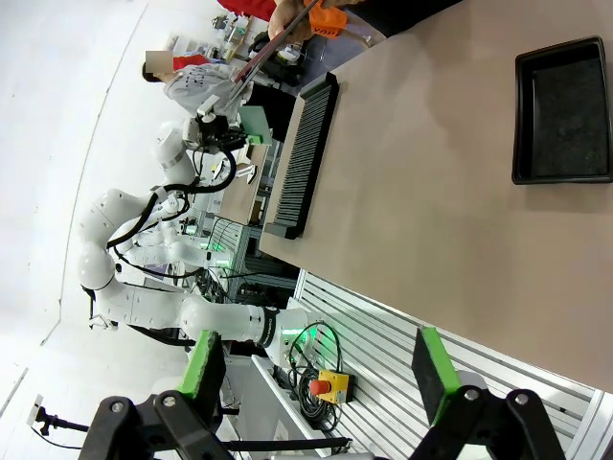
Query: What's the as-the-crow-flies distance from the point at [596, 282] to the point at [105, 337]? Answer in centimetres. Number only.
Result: 544
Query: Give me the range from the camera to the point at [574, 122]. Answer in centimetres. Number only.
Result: 30
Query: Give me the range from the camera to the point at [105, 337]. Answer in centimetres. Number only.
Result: 435
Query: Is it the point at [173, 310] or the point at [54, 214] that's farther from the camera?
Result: point at [54, 214]
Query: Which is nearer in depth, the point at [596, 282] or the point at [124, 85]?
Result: point at [596, 282]
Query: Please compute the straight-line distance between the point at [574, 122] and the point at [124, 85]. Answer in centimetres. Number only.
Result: 525
